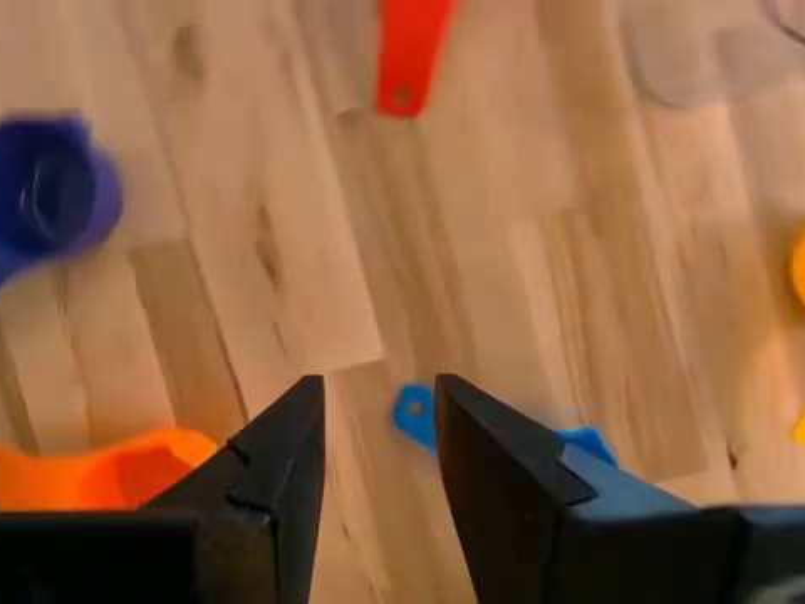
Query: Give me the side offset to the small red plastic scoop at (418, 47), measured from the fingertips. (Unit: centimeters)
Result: right 3.5 centimeters
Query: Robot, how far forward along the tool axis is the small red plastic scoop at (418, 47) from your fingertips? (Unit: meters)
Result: ~0.230 meters
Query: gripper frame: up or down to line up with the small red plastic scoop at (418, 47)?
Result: up
